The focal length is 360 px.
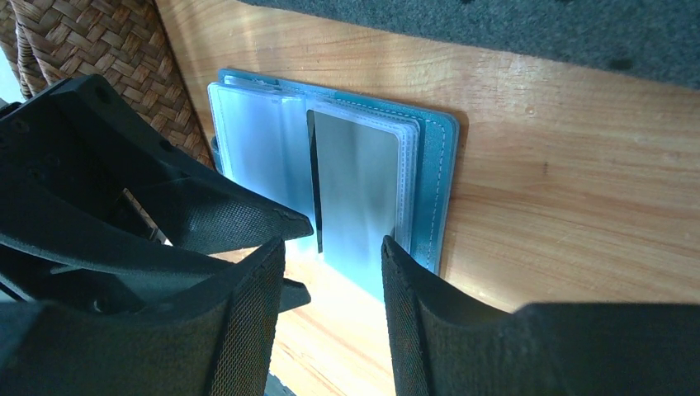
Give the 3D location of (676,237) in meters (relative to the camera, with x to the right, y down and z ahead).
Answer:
(0.085, 0.011, 0.090)

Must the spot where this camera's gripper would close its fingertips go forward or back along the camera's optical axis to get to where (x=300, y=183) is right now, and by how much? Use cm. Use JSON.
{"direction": "forward", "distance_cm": 3.5}

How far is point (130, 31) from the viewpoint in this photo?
23.7cm

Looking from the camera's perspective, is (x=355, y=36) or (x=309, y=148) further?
(x=309, y=148)

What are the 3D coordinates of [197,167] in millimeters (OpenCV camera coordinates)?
(-71, -14, 170)

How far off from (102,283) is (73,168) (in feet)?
0.158

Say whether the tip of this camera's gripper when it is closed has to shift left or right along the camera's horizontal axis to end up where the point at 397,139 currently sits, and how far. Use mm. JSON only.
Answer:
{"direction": "right", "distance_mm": 24}

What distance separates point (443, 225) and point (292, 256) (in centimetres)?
12.7

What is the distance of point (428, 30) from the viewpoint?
9.5cm

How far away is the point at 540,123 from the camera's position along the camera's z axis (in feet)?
0.338

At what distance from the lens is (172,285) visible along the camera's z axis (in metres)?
0.135

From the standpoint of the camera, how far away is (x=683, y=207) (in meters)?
0.087

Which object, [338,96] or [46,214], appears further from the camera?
[338,96]

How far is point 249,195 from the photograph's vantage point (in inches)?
6.93

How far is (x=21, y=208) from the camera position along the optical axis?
104 millimetres

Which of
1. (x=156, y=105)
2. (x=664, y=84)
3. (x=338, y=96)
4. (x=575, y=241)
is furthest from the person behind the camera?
(x=156, y=105)

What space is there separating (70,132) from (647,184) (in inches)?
7.83

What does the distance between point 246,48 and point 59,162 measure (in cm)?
10.5

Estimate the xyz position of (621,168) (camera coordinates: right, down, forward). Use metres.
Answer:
(0.073, -0.007, 0.093)

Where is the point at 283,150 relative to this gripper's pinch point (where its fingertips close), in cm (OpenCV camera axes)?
(-2.6, -4.3, 3.2)

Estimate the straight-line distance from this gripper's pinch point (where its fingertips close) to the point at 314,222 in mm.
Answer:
42

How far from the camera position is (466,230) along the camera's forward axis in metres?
0.135

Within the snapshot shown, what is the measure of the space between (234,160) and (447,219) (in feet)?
0.436

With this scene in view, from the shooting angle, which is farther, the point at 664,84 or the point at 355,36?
the point at 355,36

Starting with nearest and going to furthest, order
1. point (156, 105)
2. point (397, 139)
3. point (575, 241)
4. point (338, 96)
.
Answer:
point (575, 241) < point (397, 139) < point (338, 96) < point (156, 105)

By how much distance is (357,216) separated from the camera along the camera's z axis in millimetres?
163
